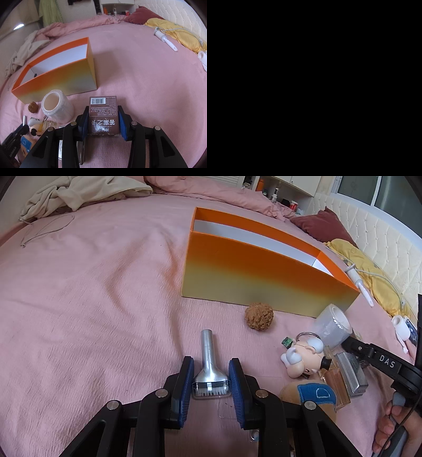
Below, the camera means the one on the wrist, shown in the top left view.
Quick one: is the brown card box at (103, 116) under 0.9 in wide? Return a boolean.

false

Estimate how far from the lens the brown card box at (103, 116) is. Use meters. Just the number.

0.089

